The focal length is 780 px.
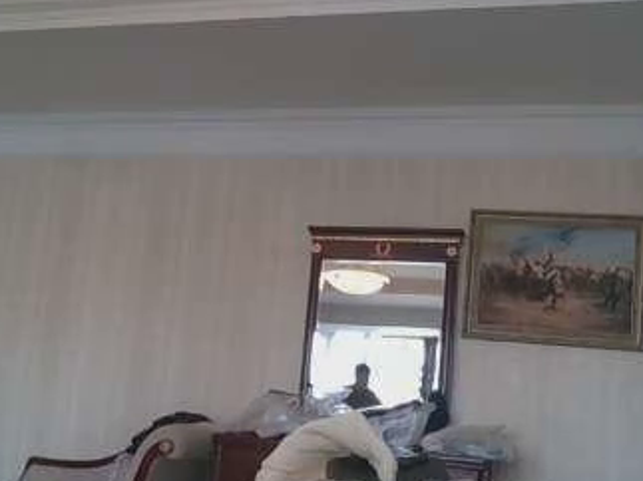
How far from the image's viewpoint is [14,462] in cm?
408.1

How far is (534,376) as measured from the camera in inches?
136.92

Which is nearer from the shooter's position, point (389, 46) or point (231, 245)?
point (389, 46)

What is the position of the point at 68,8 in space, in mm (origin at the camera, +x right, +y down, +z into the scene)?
(-1056, -967, 3345)

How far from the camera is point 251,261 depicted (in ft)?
13.086

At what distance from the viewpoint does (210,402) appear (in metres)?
3.868

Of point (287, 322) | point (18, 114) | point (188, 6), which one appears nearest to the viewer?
point (188, 6)

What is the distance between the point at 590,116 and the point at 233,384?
2153mm

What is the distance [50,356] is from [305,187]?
1.644 metres

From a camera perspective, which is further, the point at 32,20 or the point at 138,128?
the point at 138,128

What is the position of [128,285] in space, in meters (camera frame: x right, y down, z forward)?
(-1.021, 0.241, 4.149)

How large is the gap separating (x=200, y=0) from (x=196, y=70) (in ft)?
1.699

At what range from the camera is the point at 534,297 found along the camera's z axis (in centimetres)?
355.4

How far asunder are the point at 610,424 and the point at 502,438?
58.1cm

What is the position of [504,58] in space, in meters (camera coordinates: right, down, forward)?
(0.761, -0.754, 3.272)

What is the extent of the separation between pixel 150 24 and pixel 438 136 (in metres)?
1.463

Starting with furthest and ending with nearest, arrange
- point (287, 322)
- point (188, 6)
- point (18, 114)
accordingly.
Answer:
point (18, 114) → point (287, 322) → point (188, 6)

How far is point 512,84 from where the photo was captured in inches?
137.81

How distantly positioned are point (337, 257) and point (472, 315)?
70.8 centimetres

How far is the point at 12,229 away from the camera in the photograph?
4434 millimetres

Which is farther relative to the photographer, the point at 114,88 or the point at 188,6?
the point at 114,88

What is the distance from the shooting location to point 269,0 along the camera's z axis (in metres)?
3.102

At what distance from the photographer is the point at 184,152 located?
4.243 m
